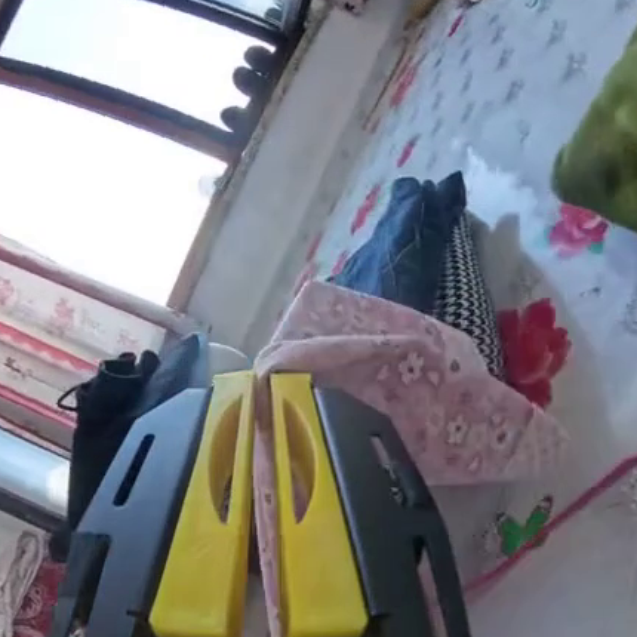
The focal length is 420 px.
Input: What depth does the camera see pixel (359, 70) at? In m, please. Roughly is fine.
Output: 1.5
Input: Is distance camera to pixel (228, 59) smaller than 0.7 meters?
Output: no
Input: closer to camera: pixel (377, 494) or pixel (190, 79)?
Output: pixel (377, 494)
